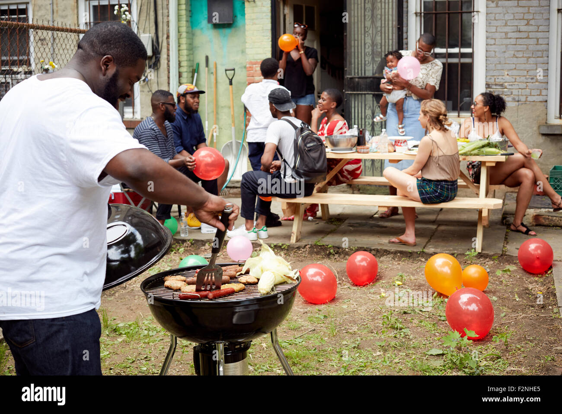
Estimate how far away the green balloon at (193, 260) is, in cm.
544.1
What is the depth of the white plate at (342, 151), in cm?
711.3
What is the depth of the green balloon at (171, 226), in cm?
723.4
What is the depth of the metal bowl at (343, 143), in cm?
711.7
